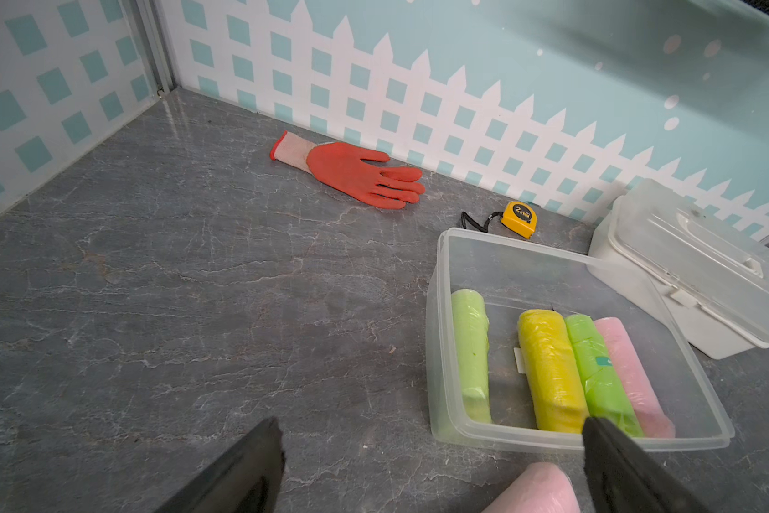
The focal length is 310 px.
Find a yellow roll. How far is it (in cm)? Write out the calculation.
Location: (544, 343)
Endpoints: (527, 377), (576, 367)
Size in pixels = √((576 - 527)² + (377 - 367)²) = 50 px
Physical size ≈ 5.2 cm
Distance = focal length · physical size / size in pixels = 310 · 5.2 / 50 = 32.2 cm
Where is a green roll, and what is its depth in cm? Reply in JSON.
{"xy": [608, 401], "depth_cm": 32.3}
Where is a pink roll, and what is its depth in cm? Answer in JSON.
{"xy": [657, 426], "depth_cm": 32.6}
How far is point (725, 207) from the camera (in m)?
0.629
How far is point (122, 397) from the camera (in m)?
0.241
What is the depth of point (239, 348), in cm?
28.7
